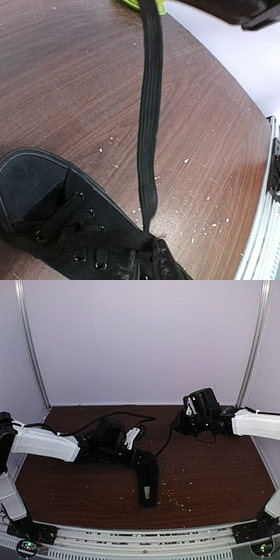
From the camera, how far is the surface at (170, 265)? Use centimetres. Answer: The depth is 6.5 cm.
From the camera, how far is the surface at (236, 94)? Use centimetres. Answer: The depth is 45.6 cm.
From the camera, how far is the surface at (264, 129)? Use centimetres. Answer: The depth is 46.6 cm.
From the camera, how far is the surface at (18, 57)? Use centimetres. Answer: The depth is 21.7 cm.
From the camera, how far is the surface at (101, 146)? Use centimetres. Answer: The depth is 22.4 cm.
